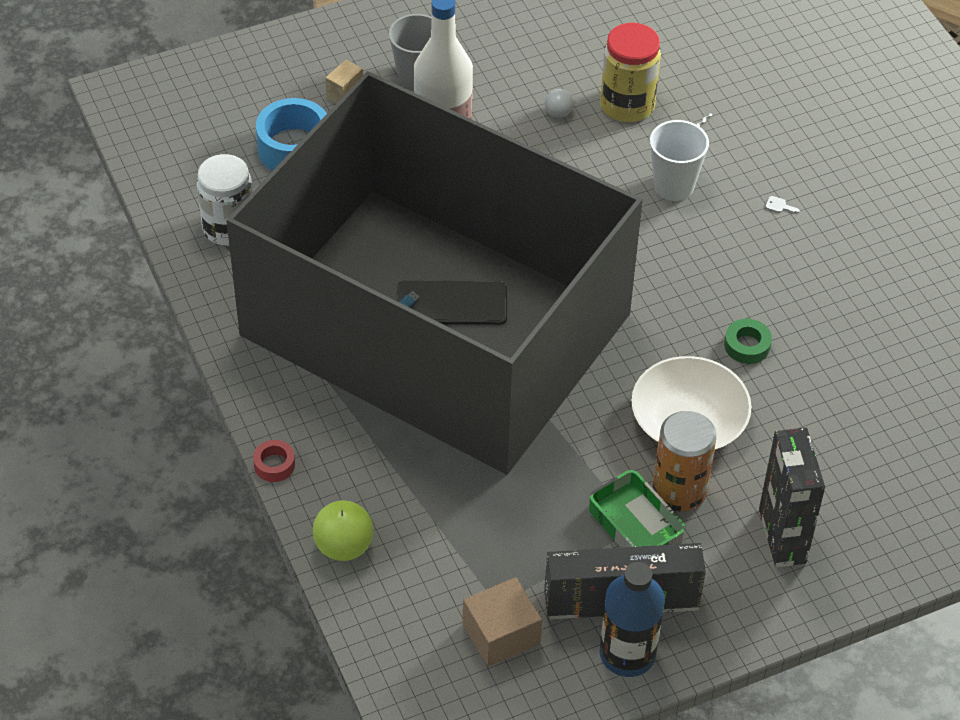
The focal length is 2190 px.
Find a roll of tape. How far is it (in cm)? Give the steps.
Location: (274, 450)
Endpoints: (253, 461), (294, 461)
Apparent size = 294 − 253 = 41 px
True size ≈ 4.9 cm
Distance from the camera = focal length × true size ÷ apparent size = 2190 × 4.9 ÷ 41 = 261.7 cm
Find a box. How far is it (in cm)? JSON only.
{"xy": [598, 568], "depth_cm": 247.0}
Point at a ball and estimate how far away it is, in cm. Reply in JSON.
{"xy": [559, 103], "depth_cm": 299.3}
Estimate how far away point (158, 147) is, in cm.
297.7
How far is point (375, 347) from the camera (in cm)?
261.6
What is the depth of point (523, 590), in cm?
248.6
